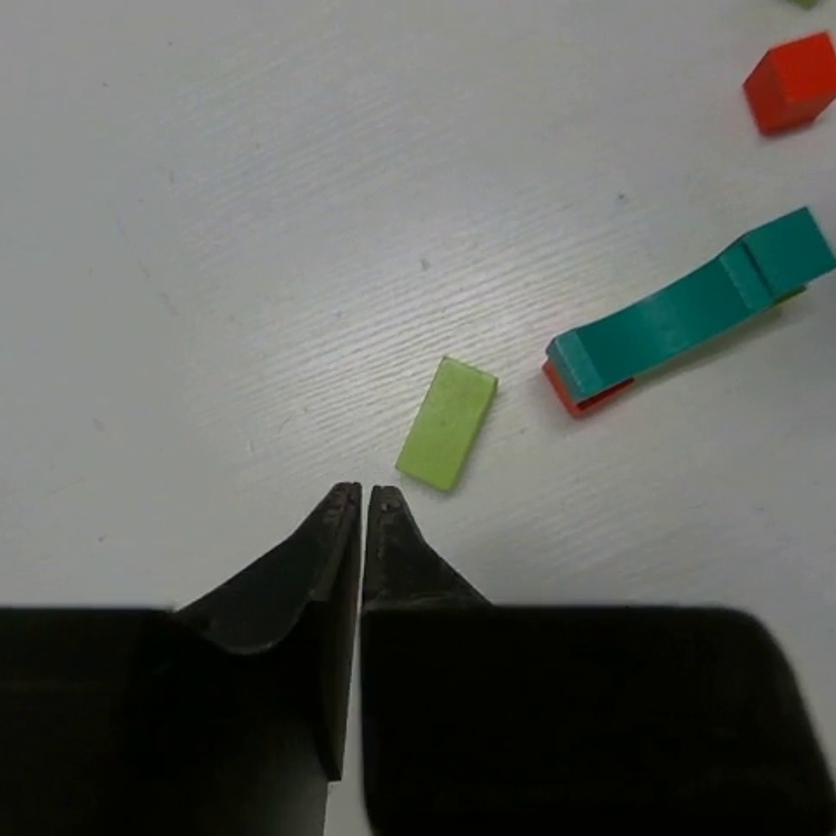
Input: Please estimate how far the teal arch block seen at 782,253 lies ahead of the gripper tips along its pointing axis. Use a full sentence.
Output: In the gripper's forward direction, the gap from the tips to the teal arch block seen at 782,253 measures 11.8 centimetres.
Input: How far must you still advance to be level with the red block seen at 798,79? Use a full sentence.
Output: For the fingertips to be even with the red block seen at 798,79, the arm must advance 19.4 centimetres.
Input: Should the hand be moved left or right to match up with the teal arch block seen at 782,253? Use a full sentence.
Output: Relative to the gripper, the teal arch block seen at 782,253 is on the right.
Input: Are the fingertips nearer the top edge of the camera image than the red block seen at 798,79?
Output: No.
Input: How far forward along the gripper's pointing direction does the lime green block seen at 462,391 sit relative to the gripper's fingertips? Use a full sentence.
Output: The approach-axis offset between the TCP and the lime green block seen at 462,391 is 10.4 centimetres.
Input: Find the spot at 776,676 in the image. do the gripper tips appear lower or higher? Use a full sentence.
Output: The gripper tips are higher in the image.
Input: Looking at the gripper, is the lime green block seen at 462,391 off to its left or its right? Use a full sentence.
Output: Compared with the jaws, the lime green block seen at 462,391 is off to the right.
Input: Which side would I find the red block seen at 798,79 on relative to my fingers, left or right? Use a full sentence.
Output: In the photo, the red block seen at 798,79 is found to the right of the gripper.
